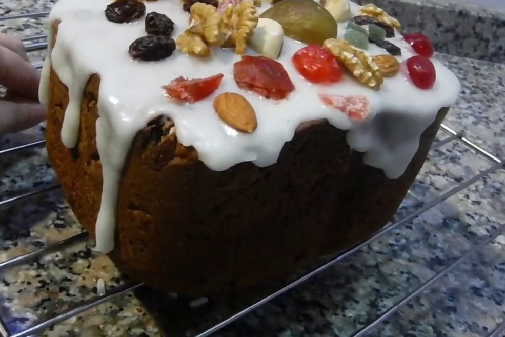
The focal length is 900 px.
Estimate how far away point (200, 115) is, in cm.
41.7
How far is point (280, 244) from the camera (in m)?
0.464
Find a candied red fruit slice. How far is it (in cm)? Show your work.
Pixel: (263, 77)
Endpoints: (234, 64), (294, 89)
Size in pixels = sqrt((294 - 234)^2 + (89 - 64)^2) = 65 px
True size: about 3.1 cm
Depth = focal length * true size / size in pixels = 900 * 3.1 / 65 = 42.9 cm
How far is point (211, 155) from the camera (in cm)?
40.5
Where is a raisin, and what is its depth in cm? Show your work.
Pixel: (152, 47)
Endpoints: (129, 51), (175, 45)
Size in pixels = sqrt((175 - 129)^2 + (51 - 45)^2) = 46 px
True size: about 2.3 cm
Depth = focal length * true size / size in pixels = 900 * 2.3 / 46 = 45.0 cm
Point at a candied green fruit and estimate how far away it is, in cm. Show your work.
Pixel: (303, 20)
Endpoints: (268, 9), (336, 31)
Size in pixels = sqrt((336 - 268)^2 + (31 - 9)^2) = 71 px
True size: about 3.8 cm
Depth = focal length * true size / size in pixels = 900 * 3.8 / 71 = 48.2 cm
